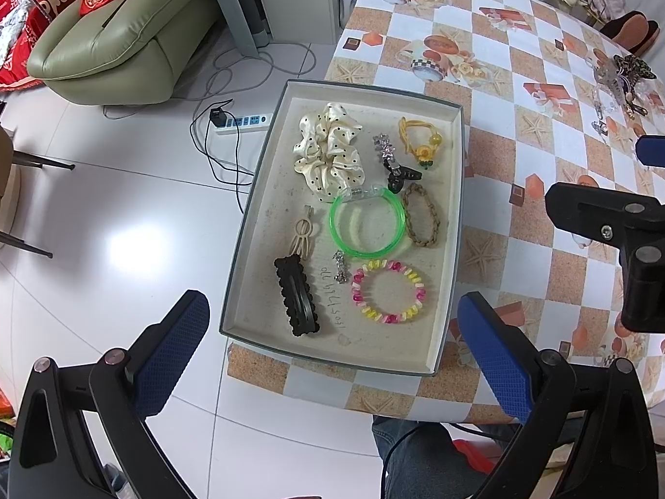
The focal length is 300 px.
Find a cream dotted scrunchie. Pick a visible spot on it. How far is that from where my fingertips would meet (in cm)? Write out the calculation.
Where the fingertips would meet: at (332, 285), depth: about 13.1 cm
Cream dotted scrunchie: at (327, 152), depth: about 30.3 cm
Ahead = object depth - fingertip depth = 30.3 - 13.1 = 17.2 cm
Right of the fingertips: about -0.5 cm
Down from the fingertips: about -9.0 cm
Distance = sqrt(ahead^2 + right^2 + down^2) = sqrt(17.2^2 + (-0.5)^2 + (-9.0)^2) = 19.4 cm
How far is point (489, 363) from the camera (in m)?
0.077
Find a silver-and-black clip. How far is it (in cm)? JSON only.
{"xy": [393, 167], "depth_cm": 29.9}
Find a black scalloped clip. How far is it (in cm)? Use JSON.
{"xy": [298, 295], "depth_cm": 28.5}
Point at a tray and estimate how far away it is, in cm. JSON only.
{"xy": [456, 215], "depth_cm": 28.5}
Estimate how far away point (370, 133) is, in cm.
34.0
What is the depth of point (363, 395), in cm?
26.1
